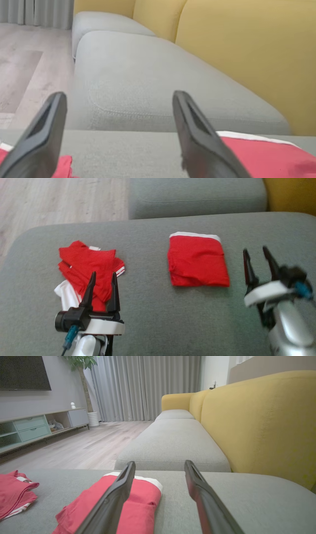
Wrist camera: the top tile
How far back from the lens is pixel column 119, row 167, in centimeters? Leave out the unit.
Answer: 34.0
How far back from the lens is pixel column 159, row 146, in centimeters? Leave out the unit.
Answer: 40.7
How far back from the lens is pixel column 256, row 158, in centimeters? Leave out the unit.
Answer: 34.2
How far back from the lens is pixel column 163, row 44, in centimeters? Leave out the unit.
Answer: 143.1
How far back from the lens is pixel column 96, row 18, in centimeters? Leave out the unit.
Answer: 213.6
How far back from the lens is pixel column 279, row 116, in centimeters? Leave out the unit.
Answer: 78.4
